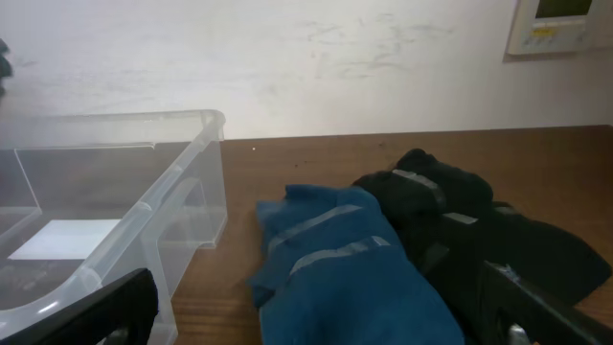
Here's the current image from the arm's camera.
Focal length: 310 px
<question>what depth is the blue garment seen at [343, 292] at
Give it in centimetres.</question>
<answer>~20.0 cm</answer>
<question>Does the hand's line of travel pass the blue garment at a distance of 5 cm or less? Answer yes or no.</question>
<answer>no</answer>
